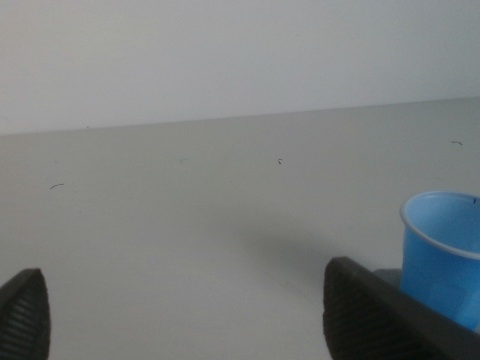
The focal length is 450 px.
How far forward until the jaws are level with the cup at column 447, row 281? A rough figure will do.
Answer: Around 0.13 m.
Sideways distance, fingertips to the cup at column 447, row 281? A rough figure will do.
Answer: 0.16 m to the right.
